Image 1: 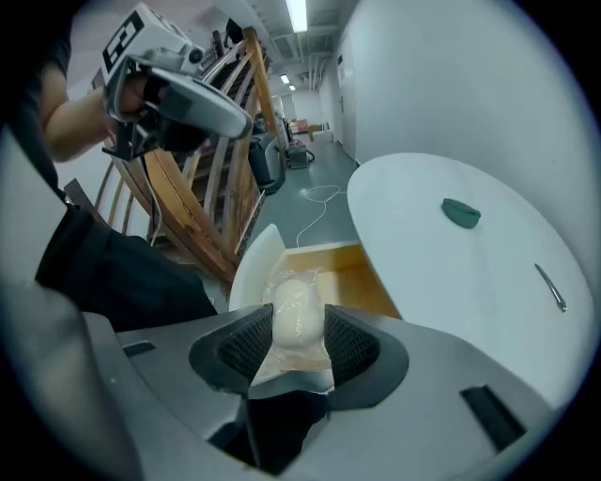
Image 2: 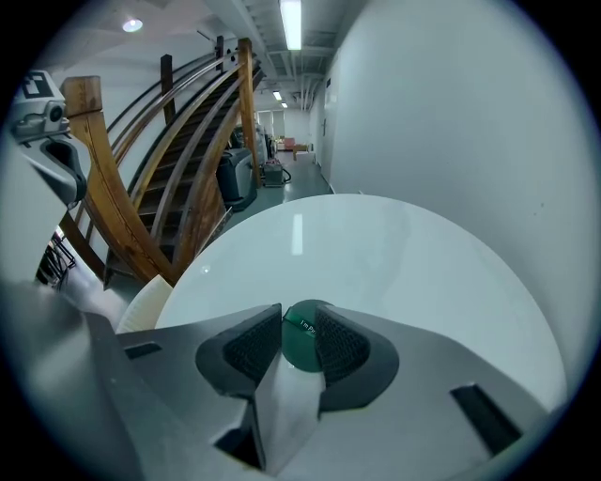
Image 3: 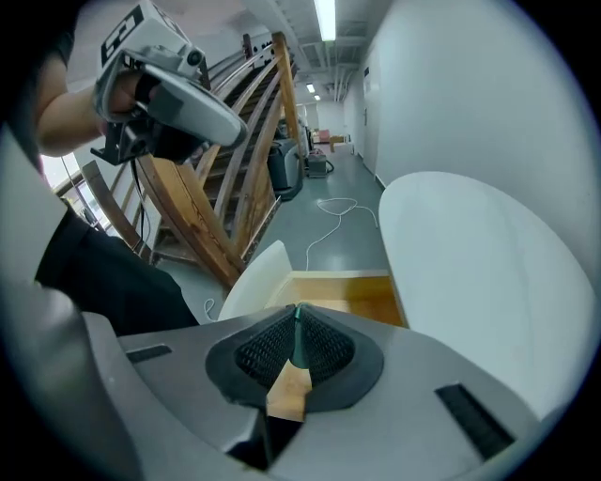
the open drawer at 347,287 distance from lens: 0.265 m
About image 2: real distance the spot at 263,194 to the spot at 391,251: 2.214 m
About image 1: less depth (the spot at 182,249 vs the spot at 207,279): the spot at 182,249
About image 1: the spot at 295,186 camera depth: 1.898 m
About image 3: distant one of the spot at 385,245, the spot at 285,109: the spot at 285,109
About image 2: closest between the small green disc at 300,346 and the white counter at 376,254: the small green disc
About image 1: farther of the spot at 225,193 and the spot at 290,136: the spot at 290,136
